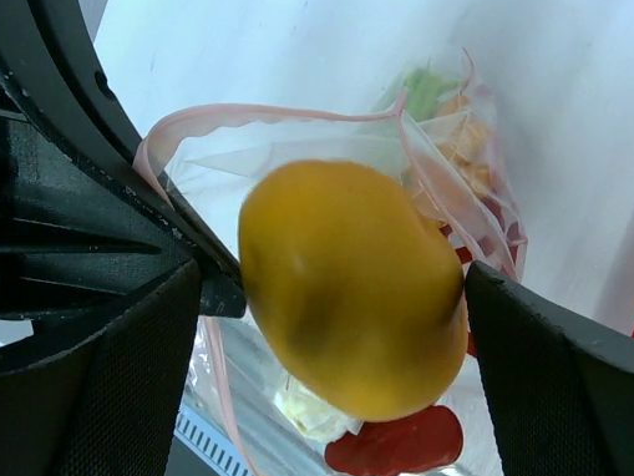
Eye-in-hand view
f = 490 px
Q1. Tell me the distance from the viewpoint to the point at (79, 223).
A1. 14.9 centimetres.

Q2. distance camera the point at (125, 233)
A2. 15.1 centimetres.

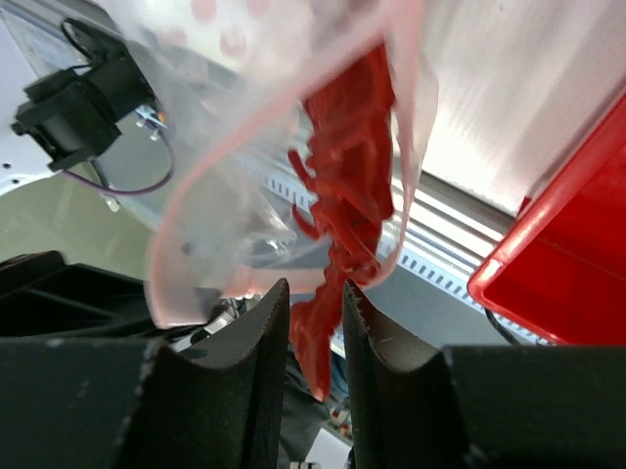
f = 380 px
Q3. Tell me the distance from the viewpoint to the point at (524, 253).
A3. 31.1 centimetres.

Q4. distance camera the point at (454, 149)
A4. 30.7 centimetres.

